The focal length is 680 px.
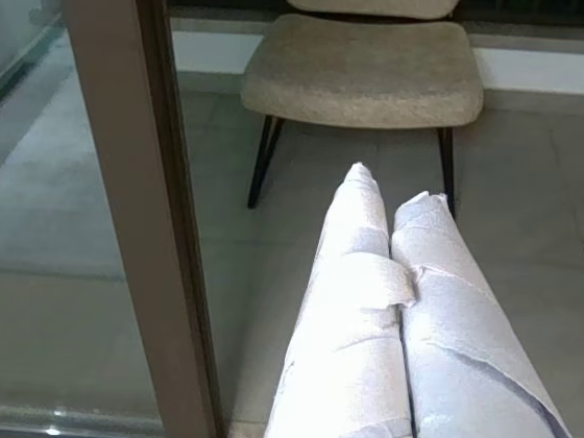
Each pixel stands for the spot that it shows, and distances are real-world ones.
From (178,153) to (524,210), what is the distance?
140.7 cm

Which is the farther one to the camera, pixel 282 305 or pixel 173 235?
pixel 282 305

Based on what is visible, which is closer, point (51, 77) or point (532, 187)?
point (51, 77)

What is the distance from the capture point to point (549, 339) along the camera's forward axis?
1665 millimetres

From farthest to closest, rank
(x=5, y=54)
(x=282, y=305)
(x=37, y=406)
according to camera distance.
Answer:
(x=282, y=305)
(x=37, y=406)
(x=5, y=54)

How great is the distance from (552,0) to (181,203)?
74.79 inches

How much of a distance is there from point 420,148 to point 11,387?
1479 mm

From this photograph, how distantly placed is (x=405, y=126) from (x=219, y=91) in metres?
0.965

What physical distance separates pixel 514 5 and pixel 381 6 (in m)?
0.543

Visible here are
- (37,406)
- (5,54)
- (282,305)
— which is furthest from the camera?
(282,305)

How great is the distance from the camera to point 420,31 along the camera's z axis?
212.3 cm

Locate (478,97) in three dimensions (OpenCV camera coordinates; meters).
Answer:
(0.492, -0.316, 1.801)

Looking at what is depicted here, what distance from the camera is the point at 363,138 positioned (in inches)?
91.44

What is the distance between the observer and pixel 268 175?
2228mm

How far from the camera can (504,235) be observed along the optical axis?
196.5 centimetres

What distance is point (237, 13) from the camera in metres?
2.466

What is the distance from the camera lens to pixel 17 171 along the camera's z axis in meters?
1.003

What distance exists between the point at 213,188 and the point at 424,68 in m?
0.737

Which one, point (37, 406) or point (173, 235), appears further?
point (37, 406)

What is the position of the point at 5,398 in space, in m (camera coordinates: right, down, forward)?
(-0.573, 0.364, 1.371)

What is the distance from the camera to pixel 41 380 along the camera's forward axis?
4.333ft

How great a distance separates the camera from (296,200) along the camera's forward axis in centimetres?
210.8

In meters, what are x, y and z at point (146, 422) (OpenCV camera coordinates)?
(-0.291, 0.413, 1.358)
